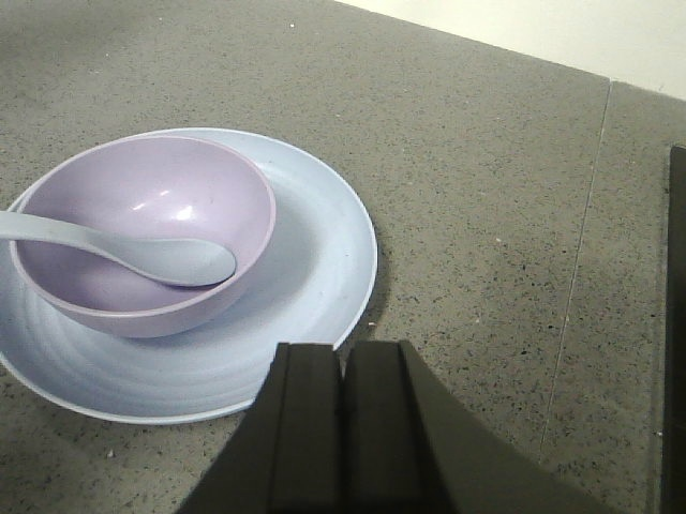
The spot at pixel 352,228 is 0.019 metres above the counter.
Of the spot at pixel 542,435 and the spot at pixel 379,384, the spot at pixel 379,384 is higher.
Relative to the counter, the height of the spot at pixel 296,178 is 0.018 metres.
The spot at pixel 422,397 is 0.185 metres above the counter.
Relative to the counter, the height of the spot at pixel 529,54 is 0.000 metres.
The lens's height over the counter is 0.267 metres.
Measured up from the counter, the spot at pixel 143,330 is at 0.042 metres.
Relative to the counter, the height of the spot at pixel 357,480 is 0.191 metres.
